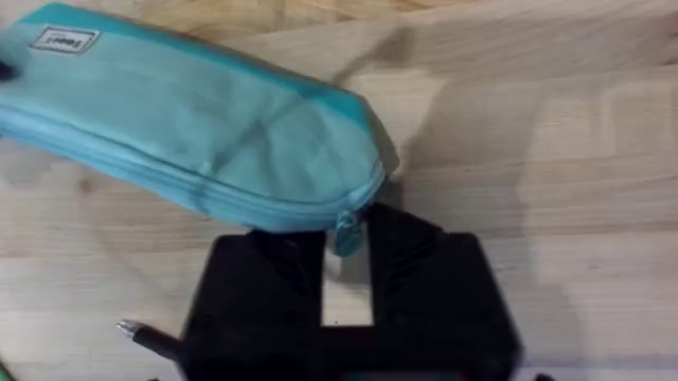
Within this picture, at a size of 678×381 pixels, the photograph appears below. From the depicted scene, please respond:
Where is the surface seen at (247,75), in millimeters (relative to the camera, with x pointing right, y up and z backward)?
(-50, 57, -203)

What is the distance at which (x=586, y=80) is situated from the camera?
21.0cm

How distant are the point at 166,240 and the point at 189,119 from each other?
0.118m

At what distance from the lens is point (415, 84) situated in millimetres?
225

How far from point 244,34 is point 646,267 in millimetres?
275

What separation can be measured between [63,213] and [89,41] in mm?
146

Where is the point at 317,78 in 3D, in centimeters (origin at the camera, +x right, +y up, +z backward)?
(-1.6, 6.4, -23.4)

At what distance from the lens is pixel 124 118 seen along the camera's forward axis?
166 millimetres

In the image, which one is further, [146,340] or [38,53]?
[146,340]

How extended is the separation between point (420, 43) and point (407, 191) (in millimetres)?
86

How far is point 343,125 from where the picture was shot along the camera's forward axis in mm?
201

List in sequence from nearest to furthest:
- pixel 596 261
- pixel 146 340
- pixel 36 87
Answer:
1. pixel 36 87
2. pixel 596 261
3. pixel 146 340

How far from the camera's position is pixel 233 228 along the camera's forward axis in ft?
0.867

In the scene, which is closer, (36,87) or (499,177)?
(36,87)

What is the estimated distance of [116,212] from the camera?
0.276 m

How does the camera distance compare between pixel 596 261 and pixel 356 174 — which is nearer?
pixel 356 174

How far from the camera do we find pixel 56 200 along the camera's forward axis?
0.283 meters

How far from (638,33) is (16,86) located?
0.318m

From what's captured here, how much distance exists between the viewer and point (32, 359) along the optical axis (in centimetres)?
31.8

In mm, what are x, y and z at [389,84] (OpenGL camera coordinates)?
(27, 59, -228)

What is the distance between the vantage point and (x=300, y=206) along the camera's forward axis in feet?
0.587

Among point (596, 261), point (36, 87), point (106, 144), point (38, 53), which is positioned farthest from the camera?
point (596, 261)

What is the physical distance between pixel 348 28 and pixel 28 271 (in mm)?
303
